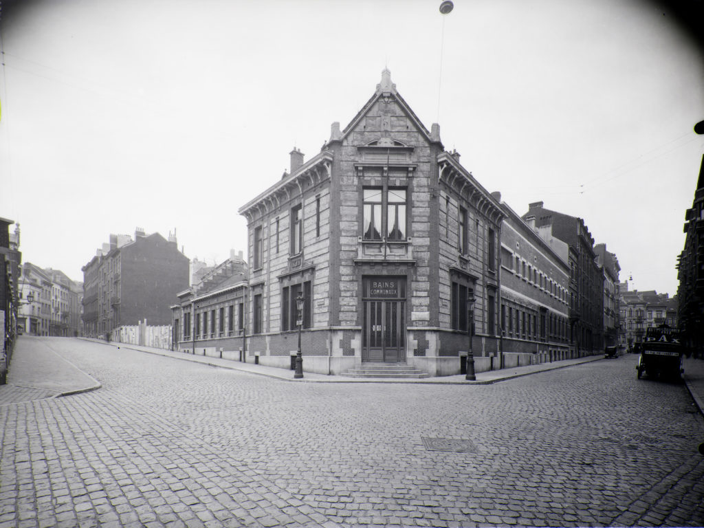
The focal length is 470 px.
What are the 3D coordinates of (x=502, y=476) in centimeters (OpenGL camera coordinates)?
(169, -239, -528)

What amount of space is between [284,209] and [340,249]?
20.1 ft

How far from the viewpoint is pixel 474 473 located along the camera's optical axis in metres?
5.38

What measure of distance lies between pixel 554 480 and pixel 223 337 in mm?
28814

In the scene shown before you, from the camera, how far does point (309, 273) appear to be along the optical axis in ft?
69.5

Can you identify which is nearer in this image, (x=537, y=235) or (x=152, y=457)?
(x=152, y=457)

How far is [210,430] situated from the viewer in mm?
7438

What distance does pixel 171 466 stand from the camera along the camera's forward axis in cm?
544

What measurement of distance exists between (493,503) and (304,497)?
1.81 m

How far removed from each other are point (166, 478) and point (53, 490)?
1045 millimetres

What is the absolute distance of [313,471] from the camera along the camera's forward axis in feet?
17.6

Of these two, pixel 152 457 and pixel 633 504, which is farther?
pixel 152 457

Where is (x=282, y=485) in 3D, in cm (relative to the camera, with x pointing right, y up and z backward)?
(-72, -230, -487)

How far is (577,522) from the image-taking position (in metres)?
4.09

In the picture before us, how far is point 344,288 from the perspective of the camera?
1936 cm

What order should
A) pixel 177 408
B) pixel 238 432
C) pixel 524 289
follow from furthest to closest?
pixel 524 289 > pixel 177 408 > pixel 238 432

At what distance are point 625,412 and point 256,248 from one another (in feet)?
70.3

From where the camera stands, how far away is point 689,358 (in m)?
44.2

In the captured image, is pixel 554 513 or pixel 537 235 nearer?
pixel 554 513

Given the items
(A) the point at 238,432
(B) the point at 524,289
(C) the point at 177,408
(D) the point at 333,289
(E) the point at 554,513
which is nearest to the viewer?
(E) the point at 554,513

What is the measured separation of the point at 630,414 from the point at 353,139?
14.5 meters

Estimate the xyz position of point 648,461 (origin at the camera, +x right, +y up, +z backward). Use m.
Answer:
(3.83, -2.55, -6.07)

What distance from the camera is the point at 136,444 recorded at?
6.40 metres
